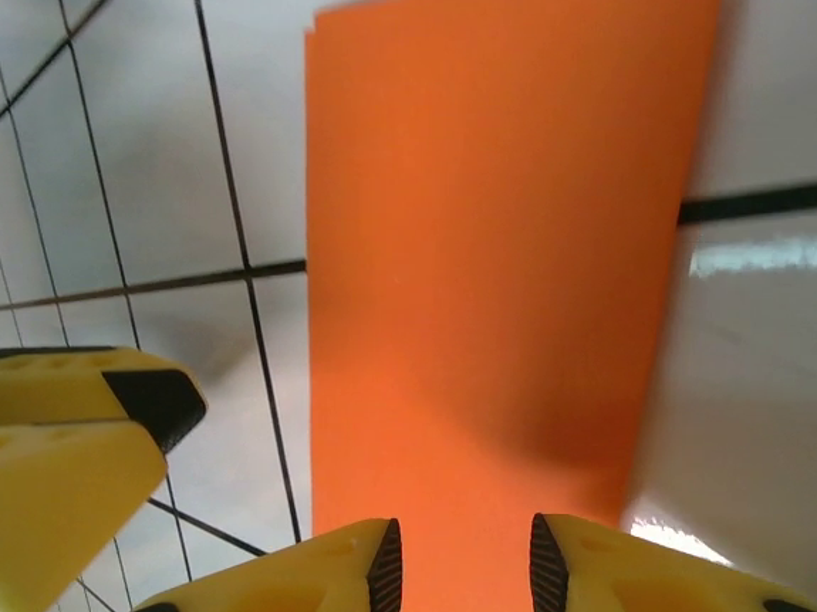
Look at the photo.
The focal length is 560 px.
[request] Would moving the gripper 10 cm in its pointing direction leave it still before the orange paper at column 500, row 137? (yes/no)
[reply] no
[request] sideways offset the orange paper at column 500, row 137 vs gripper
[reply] 0.6 cm to the right
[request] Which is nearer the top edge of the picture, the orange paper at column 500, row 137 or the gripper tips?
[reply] the orange paper at column 500, row 137
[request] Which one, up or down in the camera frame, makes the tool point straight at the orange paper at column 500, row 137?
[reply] up
